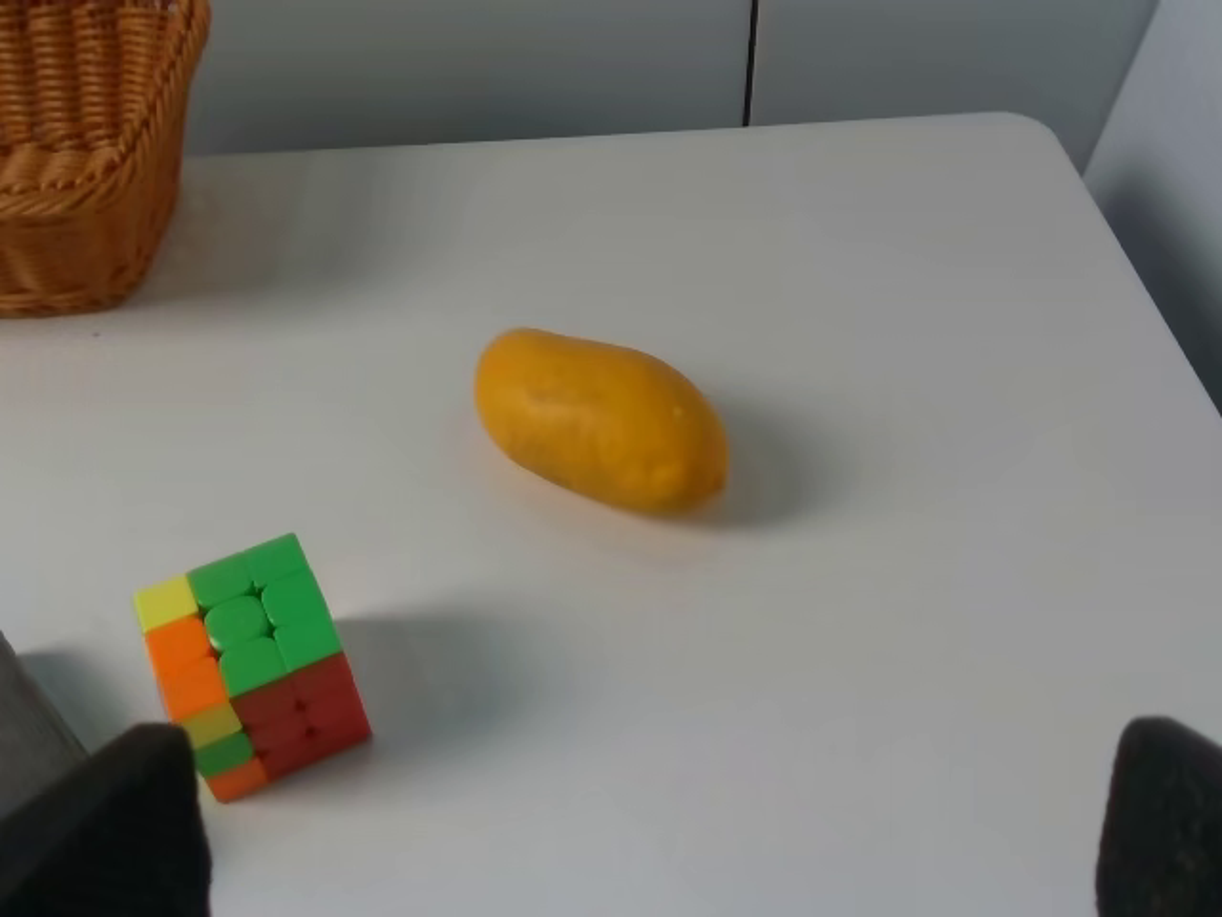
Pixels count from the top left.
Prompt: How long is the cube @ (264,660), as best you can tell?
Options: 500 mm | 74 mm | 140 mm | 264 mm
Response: 74 mm

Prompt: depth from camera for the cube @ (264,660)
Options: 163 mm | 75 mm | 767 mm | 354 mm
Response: 354 mm

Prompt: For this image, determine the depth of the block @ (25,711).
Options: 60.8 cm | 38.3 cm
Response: 38.3 cm

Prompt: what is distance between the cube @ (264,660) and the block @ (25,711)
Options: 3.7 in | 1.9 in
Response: 3.7 in

